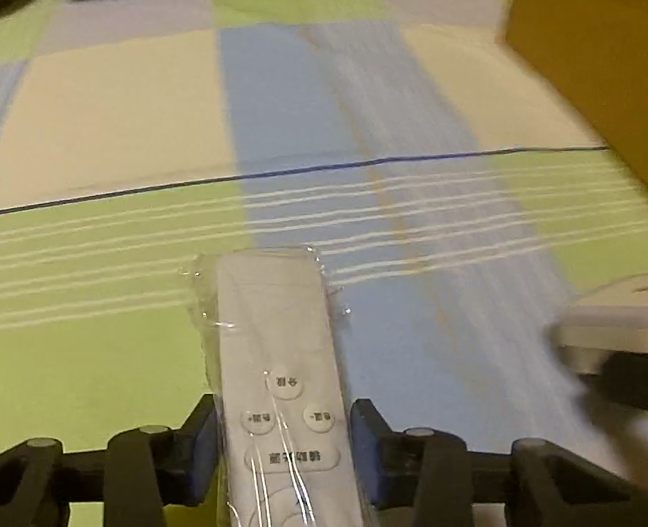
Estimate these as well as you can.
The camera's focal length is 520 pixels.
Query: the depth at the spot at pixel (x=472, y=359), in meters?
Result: approx. 0.200 meters
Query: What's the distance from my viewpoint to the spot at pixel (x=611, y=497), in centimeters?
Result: approx. 7.2 centimeters
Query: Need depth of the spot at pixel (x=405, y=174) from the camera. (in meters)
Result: approx. 0.270 meters
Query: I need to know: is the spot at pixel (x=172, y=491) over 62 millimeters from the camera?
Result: yep
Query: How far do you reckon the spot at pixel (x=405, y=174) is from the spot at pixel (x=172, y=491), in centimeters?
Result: approx. 21.1 centimeters
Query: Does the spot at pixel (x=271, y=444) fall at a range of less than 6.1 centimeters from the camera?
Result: nope
